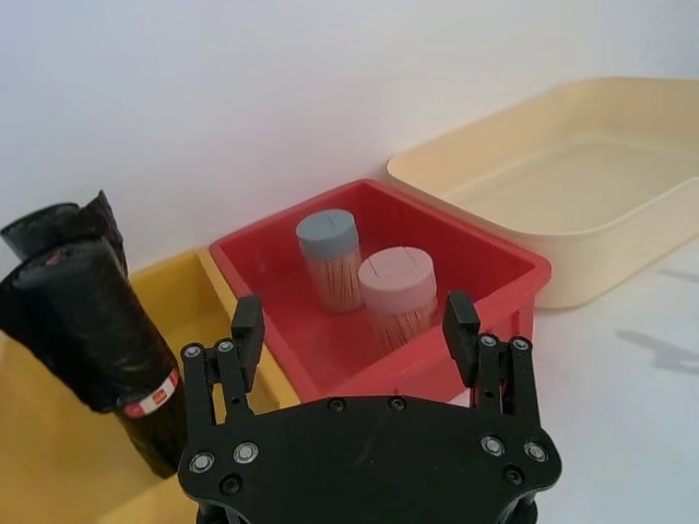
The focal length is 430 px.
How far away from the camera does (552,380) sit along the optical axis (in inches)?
12.49

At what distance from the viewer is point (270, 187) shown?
1.446ft

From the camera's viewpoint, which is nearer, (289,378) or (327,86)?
(289,378)

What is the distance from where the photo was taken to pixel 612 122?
561 mm

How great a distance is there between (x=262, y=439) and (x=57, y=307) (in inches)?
5.77

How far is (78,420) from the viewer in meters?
0.34

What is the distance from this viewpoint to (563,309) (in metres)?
0.37

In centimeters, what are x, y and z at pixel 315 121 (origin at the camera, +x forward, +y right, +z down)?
(44.0, -3.4, -14.6)

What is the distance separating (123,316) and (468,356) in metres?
0.17

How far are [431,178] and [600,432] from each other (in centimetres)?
33.3

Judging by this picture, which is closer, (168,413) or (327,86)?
(168,413)

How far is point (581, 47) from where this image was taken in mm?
572

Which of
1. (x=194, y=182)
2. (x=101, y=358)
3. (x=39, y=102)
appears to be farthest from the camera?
(x=194, y=182)

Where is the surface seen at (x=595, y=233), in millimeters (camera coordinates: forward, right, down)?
(316, 183, -23)

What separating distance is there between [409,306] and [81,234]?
0.707 feet

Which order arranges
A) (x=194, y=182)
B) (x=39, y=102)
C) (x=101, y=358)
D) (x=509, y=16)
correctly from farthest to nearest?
1. (x=509, y=16)
2. (x=194, y=182)
3. (x=39, y=102)
4. (x=101, y=358)

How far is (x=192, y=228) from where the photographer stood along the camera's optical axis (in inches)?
16.29

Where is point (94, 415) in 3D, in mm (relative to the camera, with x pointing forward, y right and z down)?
(347, -207, 124)

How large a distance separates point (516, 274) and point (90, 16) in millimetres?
369

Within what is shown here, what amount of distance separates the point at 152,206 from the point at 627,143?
572 mm

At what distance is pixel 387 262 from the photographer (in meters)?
0.32

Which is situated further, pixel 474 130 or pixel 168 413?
pixel 474 130

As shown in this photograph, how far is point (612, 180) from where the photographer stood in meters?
0.51
